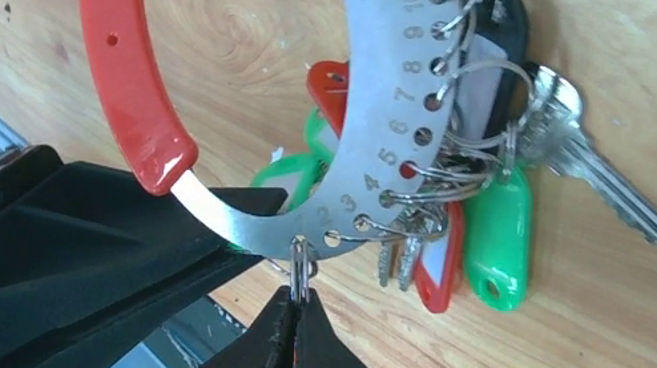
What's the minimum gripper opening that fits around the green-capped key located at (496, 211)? roughly 1.9 centimeters
